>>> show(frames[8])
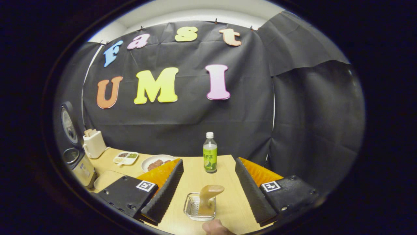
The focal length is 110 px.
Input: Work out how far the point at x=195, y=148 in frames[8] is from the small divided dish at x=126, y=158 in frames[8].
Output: 50.7 cm.
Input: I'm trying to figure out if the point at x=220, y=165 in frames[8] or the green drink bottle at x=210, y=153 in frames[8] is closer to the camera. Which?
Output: The green drink bottle at x=210, y=153 in frames[8].
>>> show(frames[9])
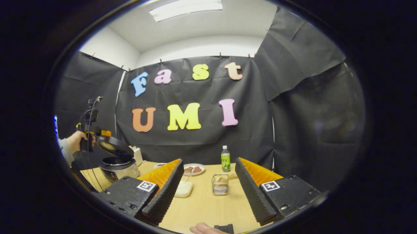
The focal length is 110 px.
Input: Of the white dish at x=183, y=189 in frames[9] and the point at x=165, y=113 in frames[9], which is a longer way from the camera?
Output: The point at x=165, y=113 in frames[9].
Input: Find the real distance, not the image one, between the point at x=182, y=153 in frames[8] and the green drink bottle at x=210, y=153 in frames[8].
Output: 41.1 cm.
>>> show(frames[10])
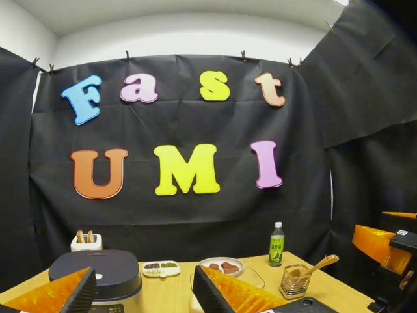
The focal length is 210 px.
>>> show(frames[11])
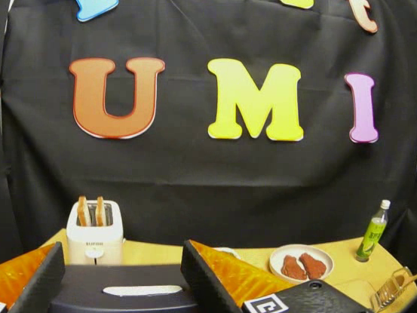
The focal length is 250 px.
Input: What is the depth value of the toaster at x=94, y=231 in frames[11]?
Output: 42.2 cm.
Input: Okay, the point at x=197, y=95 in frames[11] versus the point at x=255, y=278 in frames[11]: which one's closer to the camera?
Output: The point at x=255, y=278 in frames[11].
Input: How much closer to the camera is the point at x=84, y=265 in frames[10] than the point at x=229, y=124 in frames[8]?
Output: 40.2 cm.
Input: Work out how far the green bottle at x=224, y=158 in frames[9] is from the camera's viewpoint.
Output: 66.5 cm.
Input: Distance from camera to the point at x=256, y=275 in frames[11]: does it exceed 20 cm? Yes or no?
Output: No.
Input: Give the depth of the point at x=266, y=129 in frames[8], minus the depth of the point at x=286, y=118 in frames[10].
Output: -46.6 cm.
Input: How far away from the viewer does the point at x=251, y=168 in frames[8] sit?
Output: 10.8 cm.
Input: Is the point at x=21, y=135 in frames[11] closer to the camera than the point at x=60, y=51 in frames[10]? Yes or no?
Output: Yes.
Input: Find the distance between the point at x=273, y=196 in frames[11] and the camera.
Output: 79.2 cm.
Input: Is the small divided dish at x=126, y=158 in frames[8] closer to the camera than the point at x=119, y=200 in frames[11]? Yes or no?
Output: Yes.
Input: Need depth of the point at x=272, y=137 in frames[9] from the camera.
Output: 92.1 cm.
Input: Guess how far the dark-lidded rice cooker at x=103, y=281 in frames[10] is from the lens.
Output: 27.6 cm.
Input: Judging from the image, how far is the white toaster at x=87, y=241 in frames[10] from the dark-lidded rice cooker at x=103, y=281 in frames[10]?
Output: 47.2 cm.
